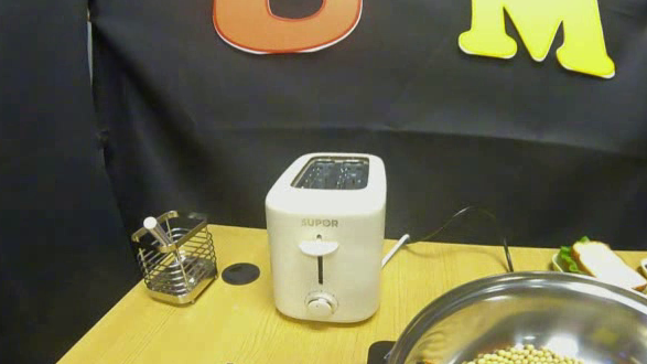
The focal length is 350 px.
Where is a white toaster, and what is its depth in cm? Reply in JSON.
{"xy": [324, 205], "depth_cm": 32.5}
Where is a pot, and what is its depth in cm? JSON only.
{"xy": [570, 313], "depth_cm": 24.4}
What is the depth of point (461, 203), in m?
0.610
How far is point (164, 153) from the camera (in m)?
0.612
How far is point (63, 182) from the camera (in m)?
0.491
